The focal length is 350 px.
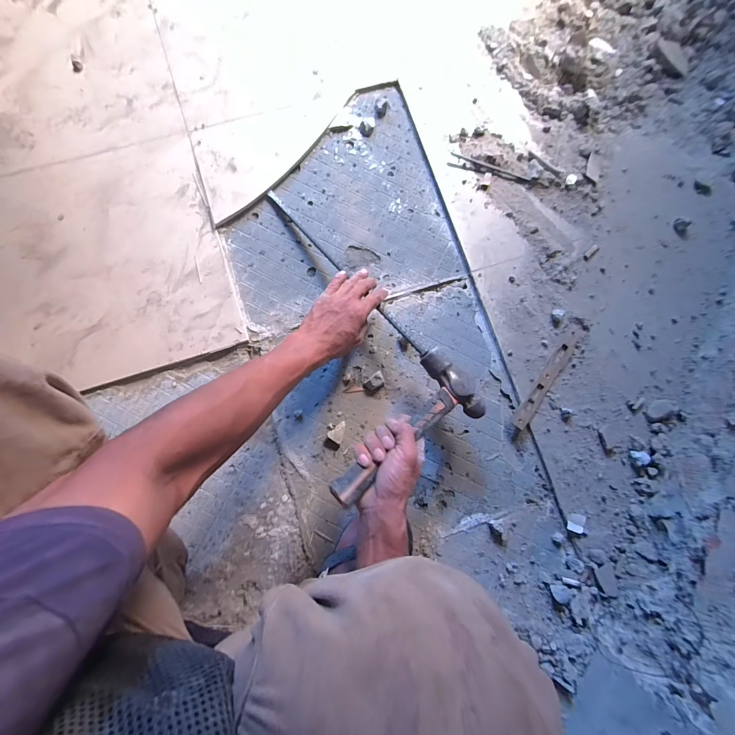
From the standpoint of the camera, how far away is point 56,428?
240 mm

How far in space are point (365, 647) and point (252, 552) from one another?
1.534ft

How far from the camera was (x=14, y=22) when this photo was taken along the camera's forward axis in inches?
24.24

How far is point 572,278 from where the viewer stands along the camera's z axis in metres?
0.60

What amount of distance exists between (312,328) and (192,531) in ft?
1.20

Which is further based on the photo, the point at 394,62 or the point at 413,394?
the point at 394,62

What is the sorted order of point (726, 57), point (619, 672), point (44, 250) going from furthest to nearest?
point (726, 57) > point (44, 250) > point (619, 672)

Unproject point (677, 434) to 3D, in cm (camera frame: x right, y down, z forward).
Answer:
(50.5, 10.9, 56.4)

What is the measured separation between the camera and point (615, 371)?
1.898ft

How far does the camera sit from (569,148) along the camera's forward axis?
2.086 feet

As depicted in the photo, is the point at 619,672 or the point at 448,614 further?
the point at 619,672

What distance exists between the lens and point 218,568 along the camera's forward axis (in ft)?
1.73

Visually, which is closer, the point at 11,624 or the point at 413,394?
the point at 11,624

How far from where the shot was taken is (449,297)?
1.971 ft

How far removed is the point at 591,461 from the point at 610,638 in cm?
24.6

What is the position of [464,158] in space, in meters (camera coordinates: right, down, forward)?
(0.175, -0.375, 0.621)

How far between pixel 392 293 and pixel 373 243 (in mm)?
96

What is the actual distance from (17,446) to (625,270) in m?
0.81

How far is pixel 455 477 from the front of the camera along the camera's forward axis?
561mm

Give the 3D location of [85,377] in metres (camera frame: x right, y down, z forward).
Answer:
(-0.452, 0.016, 0.554)

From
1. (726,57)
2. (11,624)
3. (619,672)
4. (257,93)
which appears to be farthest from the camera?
(726,57)

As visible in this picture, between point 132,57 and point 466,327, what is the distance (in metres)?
0.76

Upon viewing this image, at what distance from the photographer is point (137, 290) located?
1.870 feet
